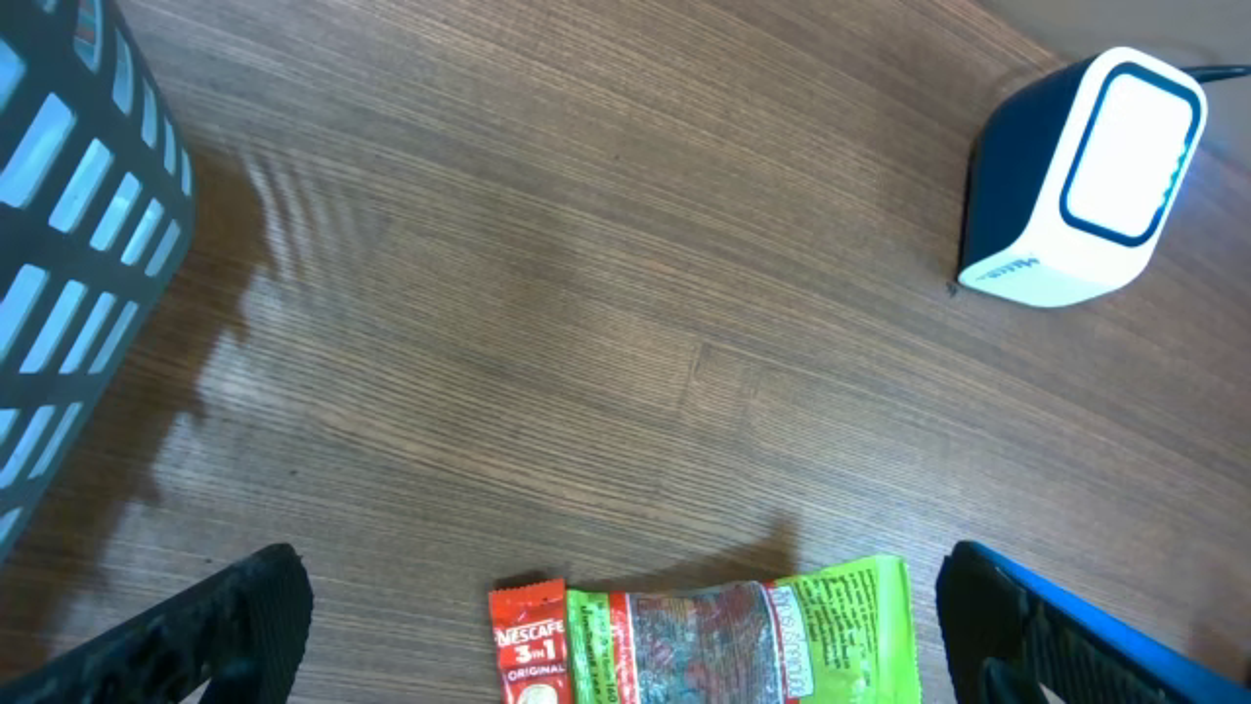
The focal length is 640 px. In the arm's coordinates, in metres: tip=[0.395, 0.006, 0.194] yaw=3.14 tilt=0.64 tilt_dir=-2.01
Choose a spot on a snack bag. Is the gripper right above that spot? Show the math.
Snack bag: pixel (802, 638)
Going straight down, the gripper lands at: (489, 476)
Offset right in the picture ≈ 0.138 m
Offset up in the picture ≈ -0.071 m
Picture right, in the arm's axes = (cos(yaw), sin(yaw)) = (cos(3.14), sin(3.14)) = (-1.000, 0.002)
Picture up, in the arm's axes = (-sin(yaw), cos(yaw)) = (-0.002, -1.000)
Move = offset right × picture right + offset up × picture up = 0.138 × (-1.000, 0.002) + (-0.071) × (-0.002, -1.000) = (-0.138, 0.071) m
Goal = tip + move = (0.395, 0.006) + (-0.138, 0.071) = (0.257, 0.077) m
Distance to move = √((-0.138)² + 0.071²) = 0.155 m
Lined up (within 0.02 m)? 0.155 ≥ 0.02, so no
